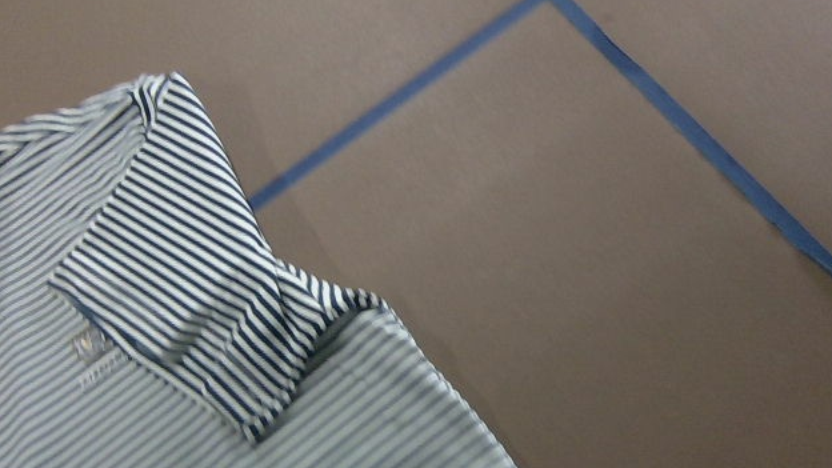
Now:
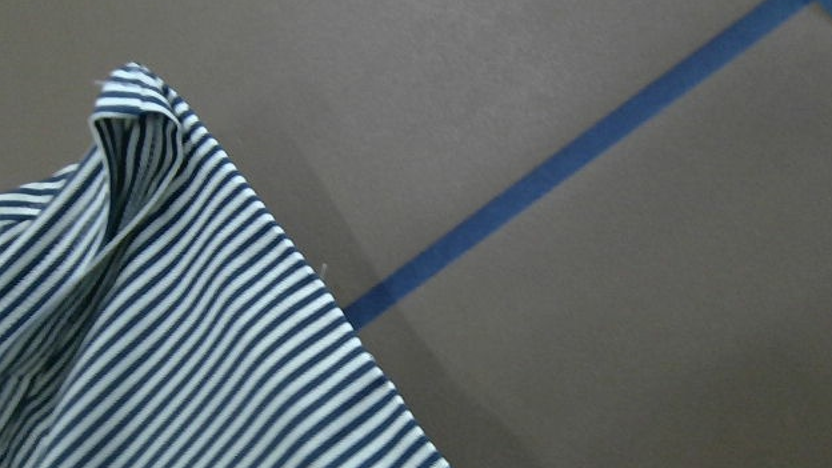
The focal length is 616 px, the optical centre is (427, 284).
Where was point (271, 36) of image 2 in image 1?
[231, 18]
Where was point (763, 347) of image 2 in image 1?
[514, 182]
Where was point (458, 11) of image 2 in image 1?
[350, 3]
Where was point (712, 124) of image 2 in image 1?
[493, 64]
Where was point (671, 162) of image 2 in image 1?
[469, 85]
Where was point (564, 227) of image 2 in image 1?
[408, 124]
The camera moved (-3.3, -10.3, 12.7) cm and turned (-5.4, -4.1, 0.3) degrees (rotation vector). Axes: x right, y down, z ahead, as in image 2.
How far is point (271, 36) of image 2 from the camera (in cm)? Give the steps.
Same point in image 1: (231, 18)
Lens distortion: small
Corrected for the turn = (231, 18) rotated by (5.4, 4.1, -0.3) degrees = (269, -47)
Parallax in y = -47 - 36 = -83 px
Pixels from centre = -47 - 284 = -331 px
Depth = (focal length × move down - pixels from centre × move ahead) / parallax = (616 × (-10.3) - (-331) × 12.7) / (-83) = (-6344.8 - (-4203.7)) / (-83) = -2141.1 / (-83) = 25.8 cm
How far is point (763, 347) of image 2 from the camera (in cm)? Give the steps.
Same point in image 1: (514, 182)
Lens distortion: small
Corrected for the turn = (514, 182) rotated by (5.4, 4.1, -0.3) degrees = (561, 119)
Parallax in y = 119 - 347 = -228 px
Pixels from centre = 119 - 284 = -165 px
Depth = (focal length × move down - pixels from centre × move ahead) / parallax = (616 × (-10.3) - (-165) × 12.7) / (-228) = (-6344.8 - (-2095.5)) / (-228) = -4249.3 / (-228) = 18.6 cm
